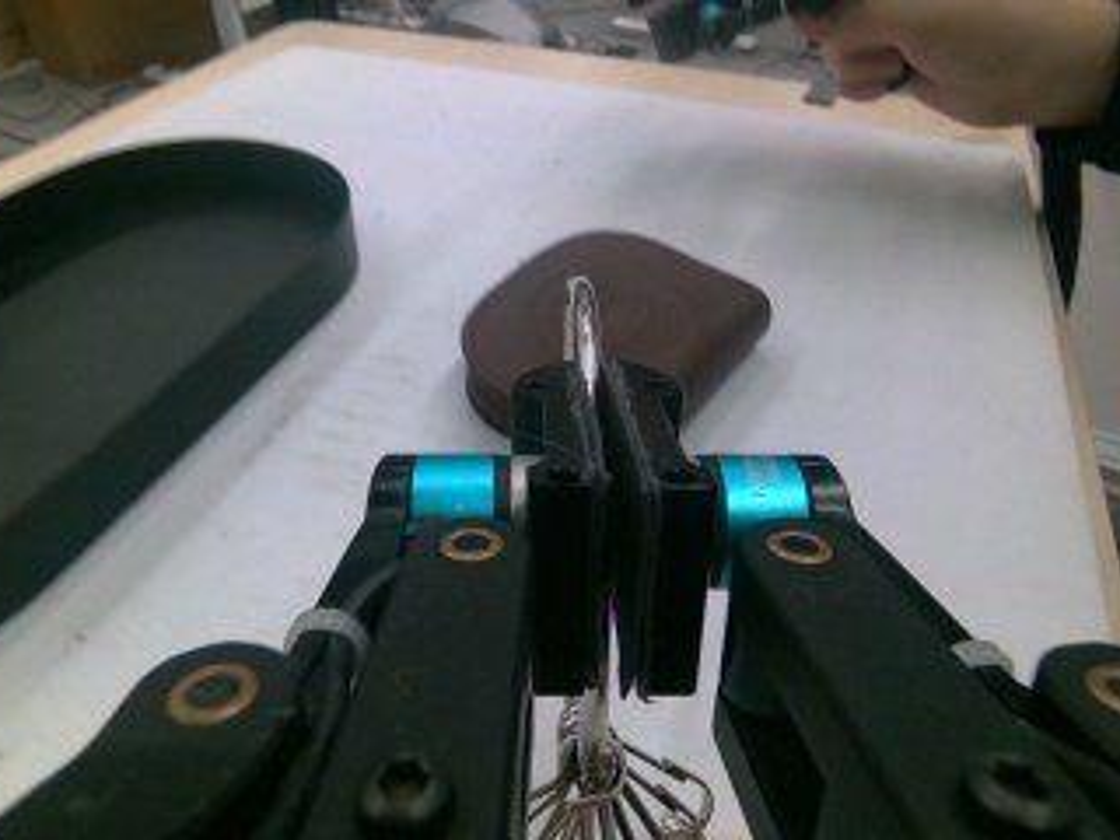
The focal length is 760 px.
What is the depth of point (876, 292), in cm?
33.0
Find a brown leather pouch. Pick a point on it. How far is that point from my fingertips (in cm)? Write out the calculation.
Where the fingertips would meet: at (589, 433), depth: about 11.2 cm
Brown leather pouch: at (684, 316), depth: about 26.8 cm
Ahead = object depth - fingertip depth = 26.8 - 11.2 = 15.6 cm
Right of the fingertips: about 4.7 cm
Down from the fingertips: about -3.8 cm
Total distance = sqrt(ahead^2 + right^2 + down^2) = sqrt(15.6^2 + 4.7^2 + (-3.8)^2) = 16.7 cm
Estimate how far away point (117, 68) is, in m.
2.25
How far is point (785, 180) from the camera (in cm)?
40.7
